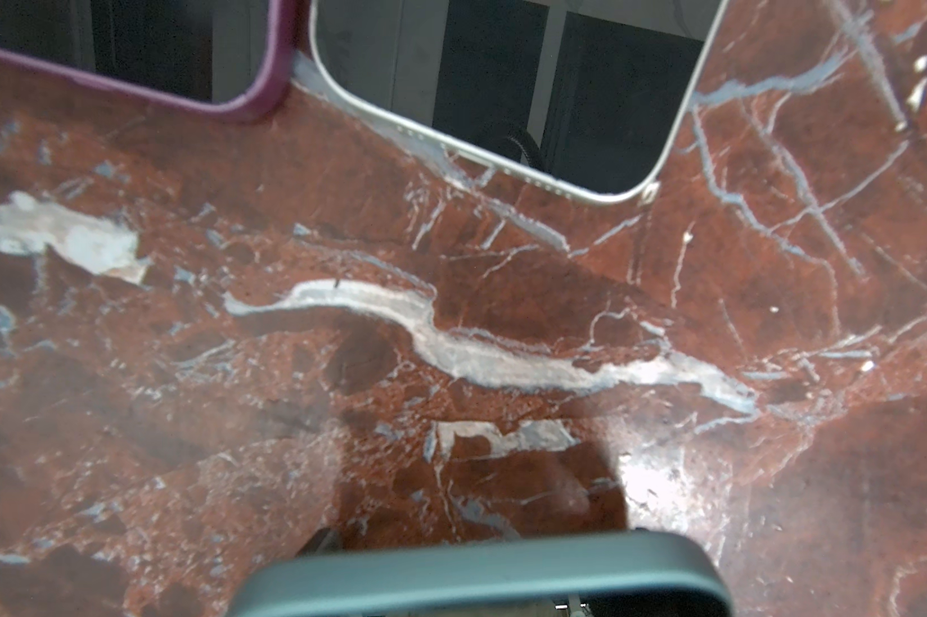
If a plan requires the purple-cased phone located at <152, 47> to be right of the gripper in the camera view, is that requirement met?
no
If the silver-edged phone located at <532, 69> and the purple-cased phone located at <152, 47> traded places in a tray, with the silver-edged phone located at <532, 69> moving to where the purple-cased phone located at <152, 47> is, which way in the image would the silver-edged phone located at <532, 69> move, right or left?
left
